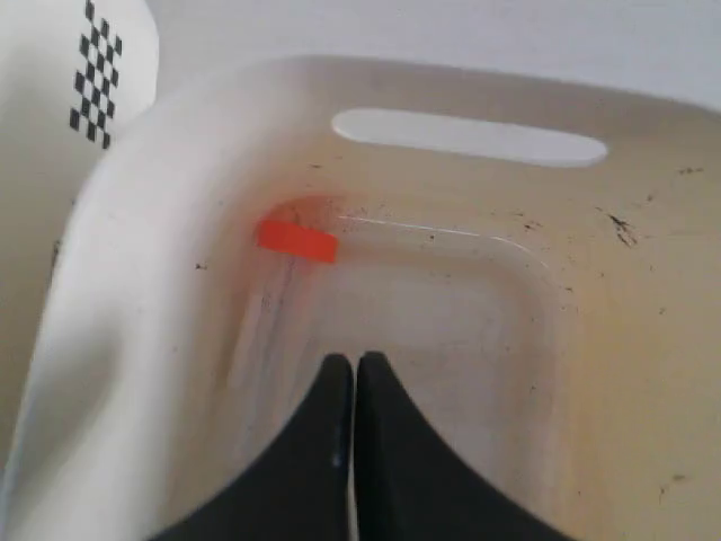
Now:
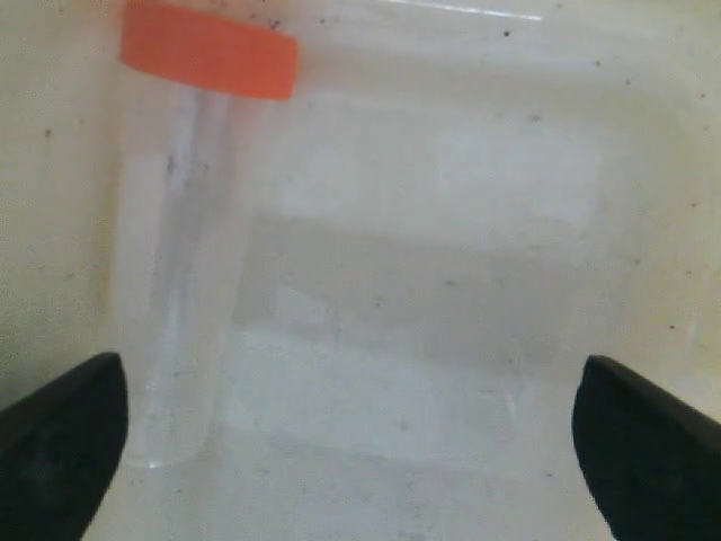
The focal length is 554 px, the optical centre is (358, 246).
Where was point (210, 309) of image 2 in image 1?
[277, 380]
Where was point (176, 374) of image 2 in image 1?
[254, 422]
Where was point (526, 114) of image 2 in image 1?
[444, 273]
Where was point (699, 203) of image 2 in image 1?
[534, 318]
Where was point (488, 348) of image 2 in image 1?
[435, 402]
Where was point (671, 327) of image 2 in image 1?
[533, 388]
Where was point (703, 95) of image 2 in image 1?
[526, 265]
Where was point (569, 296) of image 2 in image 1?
[476, 370]
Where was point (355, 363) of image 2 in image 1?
hidden
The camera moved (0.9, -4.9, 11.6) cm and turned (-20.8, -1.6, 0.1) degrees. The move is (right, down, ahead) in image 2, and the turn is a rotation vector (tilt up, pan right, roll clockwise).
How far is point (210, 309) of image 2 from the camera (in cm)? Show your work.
Match in image 1: (277, 380)
Lens distortion: small
Without the rotation = (277, 380) rotated by (20.8, 1.6, -0.1) degrees = (294, 176)
Parallax in y = 176 - 309 = -133 px
Pixels from centre = 176 - 246 = -70 px
Depth = (focal length * move down - pixels from centre * move ahead) / parallax = (554 * (-4.9) - (-70) * 11.6) / (-133) = (-2714.6 - (-812)) / (-133) = -1902.6 / (-133) = 14.3 cm
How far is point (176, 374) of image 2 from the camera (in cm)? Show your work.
Match in image 1: (254, 422)
Lens distortion: small
Without the rotation = (254, 422) rotated by (20.8, 1.6, -0.1) degrees = (275, 215)
Parallax in y = 215 - 374 = -159 px
Pixels from centre = 215 - 246 = -31 px
Depth = (focal length * move down - pixels from centre * move ahead) / parallax = (554 * (-4.9) - (-31) * 11.6) / (-159) = (-2714.6 - (-359.6)) / (-159) = -2355 / (-159) = 14.8 cm
